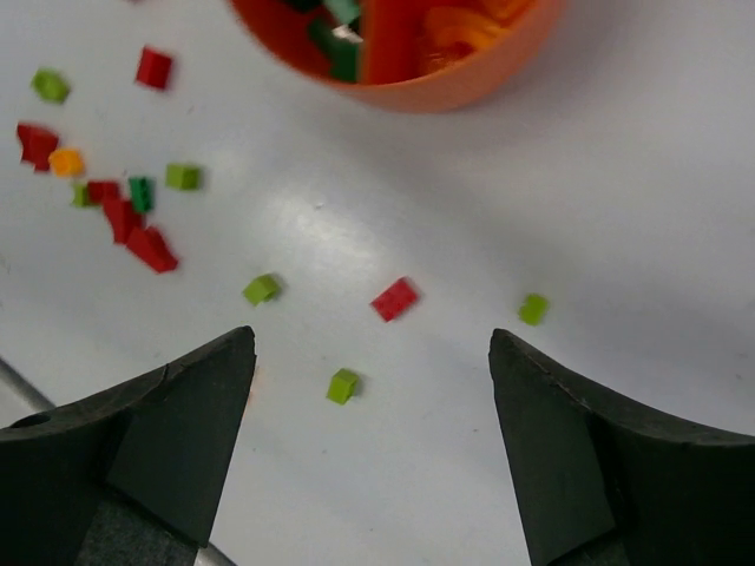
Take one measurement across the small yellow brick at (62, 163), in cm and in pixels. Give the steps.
Actual size ≈ 2.2 cm
Opposite edges: (50, 166), (81, 159)
Apparent size = sqrt((81 - 50)^2 + (166 - 159)^2) = 32 px
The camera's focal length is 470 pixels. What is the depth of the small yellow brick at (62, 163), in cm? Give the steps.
Depth = focal length * actual size / apparent size = 470 * 2.2 / 32 = 32.3 cm
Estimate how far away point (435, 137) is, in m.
0.26
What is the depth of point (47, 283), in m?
0.37
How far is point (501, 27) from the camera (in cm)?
20.9
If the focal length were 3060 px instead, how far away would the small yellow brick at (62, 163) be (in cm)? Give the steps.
Depth = focal length * actual size / apparent size = 3060 * 2.2 / 32 = 210.4 cm
